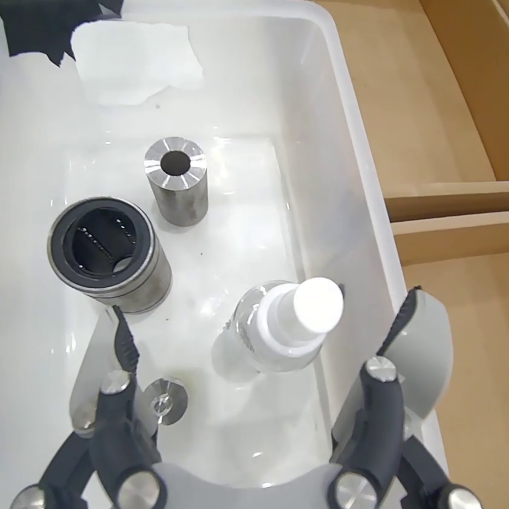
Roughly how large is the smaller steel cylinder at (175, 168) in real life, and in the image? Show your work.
Actual span ≈ 5.9 cm
Opposite edges: (174, 136), (177, 225)
Apparent span = √((177 - 174)² + (225 - 136)²) = 89 px
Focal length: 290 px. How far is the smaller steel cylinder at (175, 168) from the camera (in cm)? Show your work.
Distance = focal length · actual span / apparent span = 290 · 5.9 / 89 = 19.2 cm
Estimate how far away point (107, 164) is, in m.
0.220
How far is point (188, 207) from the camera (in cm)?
19.5
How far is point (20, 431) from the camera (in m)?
0.155
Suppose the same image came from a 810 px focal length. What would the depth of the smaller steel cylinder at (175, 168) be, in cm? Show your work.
Distance = focal length · actual span / apparent span = 810 · 5.9 / 89 = 53.7 cm
